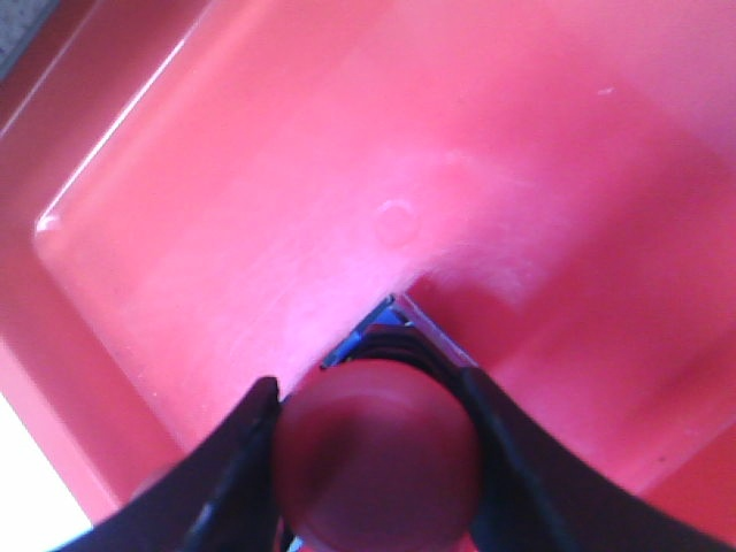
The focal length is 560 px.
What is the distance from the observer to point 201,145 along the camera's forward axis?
0.210 metres

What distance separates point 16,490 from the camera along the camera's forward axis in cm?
23.3

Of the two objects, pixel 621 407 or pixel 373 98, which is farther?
pixel 373 98

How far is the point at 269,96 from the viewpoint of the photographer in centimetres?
20.2

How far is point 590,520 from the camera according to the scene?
0.212 feet

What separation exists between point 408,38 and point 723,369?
0.451 ft

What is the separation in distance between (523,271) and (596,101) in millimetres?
55

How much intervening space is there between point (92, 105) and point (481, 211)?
14.5 cm

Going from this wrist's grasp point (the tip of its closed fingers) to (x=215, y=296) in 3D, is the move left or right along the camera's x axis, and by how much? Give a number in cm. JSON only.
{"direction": "left", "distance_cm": 5.7}

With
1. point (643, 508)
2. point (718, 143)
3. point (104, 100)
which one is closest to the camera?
point (643, 508)

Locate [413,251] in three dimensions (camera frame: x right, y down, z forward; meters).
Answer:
(0.016, -0.004, 0.186)

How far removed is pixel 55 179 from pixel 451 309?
15.9 cm

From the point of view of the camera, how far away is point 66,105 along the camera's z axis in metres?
0.203

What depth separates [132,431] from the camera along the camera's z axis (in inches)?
8.03

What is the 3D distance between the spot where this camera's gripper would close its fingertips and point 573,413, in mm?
81

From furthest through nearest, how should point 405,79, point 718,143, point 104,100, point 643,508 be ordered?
1. point 104,100
2. point 405,79
3. point 718,143
4. point 643,508

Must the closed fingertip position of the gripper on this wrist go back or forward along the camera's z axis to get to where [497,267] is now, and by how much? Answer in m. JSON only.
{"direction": "forward", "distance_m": 0.061}

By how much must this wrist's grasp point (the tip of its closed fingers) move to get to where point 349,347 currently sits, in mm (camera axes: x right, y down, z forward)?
(-7, -12, 17)

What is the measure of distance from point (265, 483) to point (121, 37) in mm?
169

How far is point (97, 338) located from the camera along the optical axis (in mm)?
221

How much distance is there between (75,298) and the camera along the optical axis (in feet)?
0.738

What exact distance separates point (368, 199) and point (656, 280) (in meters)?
0.091

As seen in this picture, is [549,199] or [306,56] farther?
[306,56]

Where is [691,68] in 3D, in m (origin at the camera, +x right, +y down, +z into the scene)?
(0.094, -0.055, 0.163)

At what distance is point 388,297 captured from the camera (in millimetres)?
185

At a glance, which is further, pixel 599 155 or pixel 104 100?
pixel 104 100

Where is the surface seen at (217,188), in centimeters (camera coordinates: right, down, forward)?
(-5.4, -2.7, 20.8)
